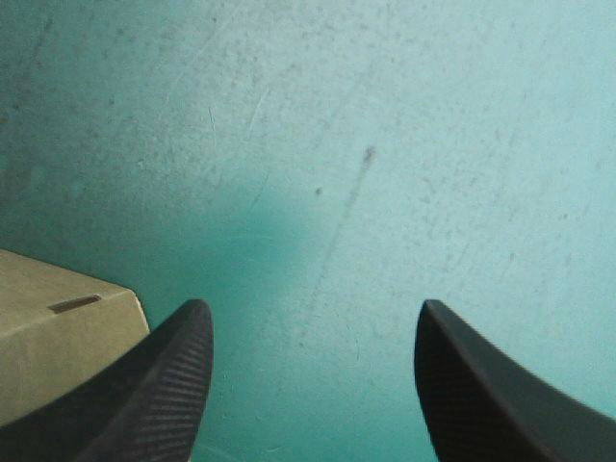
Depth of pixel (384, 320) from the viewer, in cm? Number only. 29.0
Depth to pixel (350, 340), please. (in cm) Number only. 28.8
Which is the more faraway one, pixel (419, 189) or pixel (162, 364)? pixel (419, 189)
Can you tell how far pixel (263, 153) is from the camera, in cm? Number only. 27.6
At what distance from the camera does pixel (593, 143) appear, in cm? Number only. 30.0
